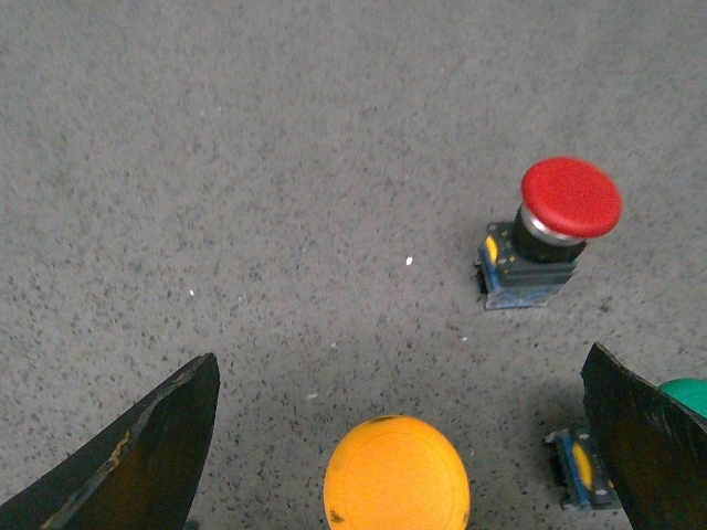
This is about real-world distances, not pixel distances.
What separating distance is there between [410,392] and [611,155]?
214mm

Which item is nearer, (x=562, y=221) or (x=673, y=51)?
(x=562, y=221)

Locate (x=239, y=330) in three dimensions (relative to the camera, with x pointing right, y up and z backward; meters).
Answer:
(-0.055, -0.028, -0.212)

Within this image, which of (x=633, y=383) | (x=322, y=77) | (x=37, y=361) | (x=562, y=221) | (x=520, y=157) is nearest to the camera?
(x=633, y=383)

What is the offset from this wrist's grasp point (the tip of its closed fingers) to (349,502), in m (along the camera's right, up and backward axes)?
(-0.010, -0.036, -0.007)

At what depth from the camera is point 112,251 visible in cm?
23.2

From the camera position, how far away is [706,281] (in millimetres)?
239

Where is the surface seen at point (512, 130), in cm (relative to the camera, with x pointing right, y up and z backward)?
(10.7, 9.5, -29.5)

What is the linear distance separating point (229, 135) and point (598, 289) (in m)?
0.236

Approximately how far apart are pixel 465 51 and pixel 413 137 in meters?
0.113

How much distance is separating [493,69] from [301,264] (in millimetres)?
225

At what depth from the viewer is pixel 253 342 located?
0.687ft

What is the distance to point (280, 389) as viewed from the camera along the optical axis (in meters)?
0.198

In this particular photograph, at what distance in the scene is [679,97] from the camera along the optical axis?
1.068ft

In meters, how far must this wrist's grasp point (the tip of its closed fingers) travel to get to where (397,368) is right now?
0.108

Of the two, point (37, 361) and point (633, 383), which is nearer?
point (633, 383)

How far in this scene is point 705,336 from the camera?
0.726 ft

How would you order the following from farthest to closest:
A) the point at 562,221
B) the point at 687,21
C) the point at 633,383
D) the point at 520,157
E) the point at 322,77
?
the point at 687,21, the point at 322,77, the point at 520,157, the point at 562,221, the point at 633,383

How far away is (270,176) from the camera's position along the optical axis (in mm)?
265

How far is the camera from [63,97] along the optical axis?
0.295 metres

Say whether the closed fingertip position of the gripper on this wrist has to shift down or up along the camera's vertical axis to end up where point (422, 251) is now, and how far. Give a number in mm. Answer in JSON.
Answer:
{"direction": "up", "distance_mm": 33}

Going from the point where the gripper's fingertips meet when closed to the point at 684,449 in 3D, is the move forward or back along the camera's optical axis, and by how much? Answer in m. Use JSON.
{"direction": "back", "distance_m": 0.029}

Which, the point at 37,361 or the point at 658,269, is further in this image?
the point at 658,269

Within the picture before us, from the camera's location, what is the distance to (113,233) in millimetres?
238

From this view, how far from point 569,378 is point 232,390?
15.7 cm

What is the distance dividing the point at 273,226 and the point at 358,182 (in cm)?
5.9

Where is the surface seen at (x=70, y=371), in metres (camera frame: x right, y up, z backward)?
(-0.128, -0.045, -0.198)
